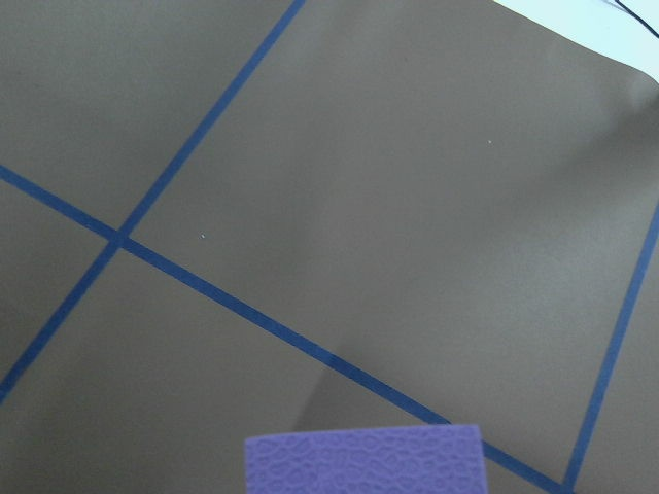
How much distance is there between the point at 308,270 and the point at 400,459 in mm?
188

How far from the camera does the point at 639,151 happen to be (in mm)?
452

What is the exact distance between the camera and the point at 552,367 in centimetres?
38.8

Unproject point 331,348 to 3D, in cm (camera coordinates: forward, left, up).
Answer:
(37.3, -0.1, -7.8)

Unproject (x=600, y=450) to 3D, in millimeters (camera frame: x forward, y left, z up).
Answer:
(375, -214, -159)

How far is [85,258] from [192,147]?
0.123 m

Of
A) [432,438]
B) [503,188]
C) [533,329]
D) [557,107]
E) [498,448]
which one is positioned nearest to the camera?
[432,438]

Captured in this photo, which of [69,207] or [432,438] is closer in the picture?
[432,438]

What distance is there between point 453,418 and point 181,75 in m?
0.366

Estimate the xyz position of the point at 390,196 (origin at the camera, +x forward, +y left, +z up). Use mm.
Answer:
(412, -53, 46)

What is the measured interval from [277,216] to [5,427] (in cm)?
24.7

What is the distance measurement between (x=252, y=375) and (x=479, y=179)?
25.6 centimetres

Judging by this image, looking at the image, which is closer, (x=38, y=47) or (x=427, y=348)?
(x=427, y=348)

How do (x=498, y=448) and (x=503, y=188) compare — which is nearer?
(x=498, y=448)

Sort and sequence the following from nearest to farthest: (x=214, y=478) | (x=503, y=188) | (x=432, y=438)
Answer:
(x=432, y=438) → (x=214, y=478) → (x=503, y=188)

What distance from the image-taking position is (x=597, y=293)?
0.409 metres

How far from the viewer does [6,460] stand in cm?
32.8

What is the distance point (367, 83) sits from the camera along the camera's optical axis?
43.9 cm

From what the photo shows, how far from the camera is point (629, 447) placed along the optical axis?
0.378 metres

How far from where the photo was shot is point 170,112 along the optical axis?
1.344 ft

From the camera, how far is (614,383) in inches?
15.37

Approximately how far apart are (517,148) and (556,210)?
0.066 metres

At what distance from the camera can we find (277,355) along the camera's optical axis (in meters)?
0.367
